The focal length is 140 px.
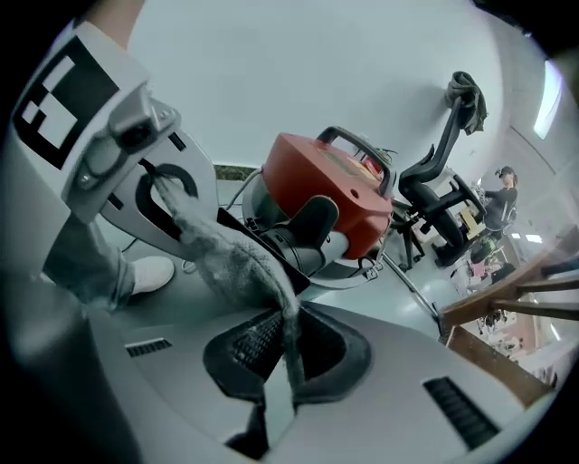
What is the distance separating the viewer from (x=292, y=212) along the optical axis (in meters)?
0.160

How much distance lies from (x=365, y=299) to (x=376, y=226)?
0.618 meters

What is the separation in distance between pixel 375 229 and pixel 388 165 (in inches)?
3.57

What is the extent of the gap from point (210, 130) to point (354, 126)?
781 millimetres

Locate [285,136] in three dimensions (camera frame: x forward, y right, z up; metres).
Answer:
(0.160, -0.009, 0.129)

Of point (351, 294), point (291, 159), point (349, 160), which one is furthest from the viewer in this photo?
point (351, 294)

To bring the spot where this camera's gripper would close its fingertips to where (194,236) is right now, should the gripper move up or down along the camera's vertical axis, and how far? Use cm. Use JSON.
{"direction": "up", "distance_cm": 5.1}

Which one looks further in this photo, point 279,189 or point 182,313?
point 182,313

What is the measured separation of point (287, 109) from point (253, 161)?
1.085 ft

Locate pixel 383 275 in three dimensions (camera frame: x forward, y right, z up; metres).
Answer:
(0.735, 0.565, -0.259)

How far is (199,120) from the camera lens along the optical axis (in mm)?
458

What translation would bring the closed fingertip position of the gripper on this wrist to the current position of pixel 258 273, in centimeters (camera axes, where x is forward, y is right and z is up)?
(0.1, -2.0, 2.0)

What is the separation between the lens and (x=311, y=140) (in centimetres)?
19.3

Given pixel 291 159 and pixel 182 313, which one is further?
pixel 182 313

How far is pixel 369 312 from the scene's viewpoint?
56.0 cm

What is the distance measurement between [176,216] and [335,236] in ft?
0.482

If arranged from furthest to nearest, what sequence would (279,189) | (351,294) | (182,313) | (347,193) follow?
(351,294)
(182,313)
(279,189)
(347,193)

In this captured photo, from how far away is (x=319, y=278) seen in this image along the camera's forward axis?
0.191 metres

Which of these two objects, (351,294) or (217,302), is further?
(351,294)

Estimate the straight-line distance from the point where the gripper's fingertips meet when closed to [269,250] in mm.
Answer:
41

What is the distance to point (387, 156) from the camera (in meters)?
0.736

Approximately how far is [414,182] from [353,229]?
0.898 m

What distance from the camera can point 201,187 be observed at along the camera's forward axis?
102mm

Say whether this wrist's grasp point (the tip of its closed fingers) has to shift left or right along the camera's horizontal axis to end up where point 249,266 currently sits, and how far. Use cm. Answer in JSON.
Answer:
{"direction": "left", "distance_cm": 2.8}

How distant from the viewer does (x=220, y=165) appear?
0.659 meters

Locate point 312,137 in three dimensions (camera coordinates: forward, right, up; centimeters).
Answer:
(66.5, 11.5, 53.3)

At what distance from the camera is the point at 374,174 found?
0.253 m
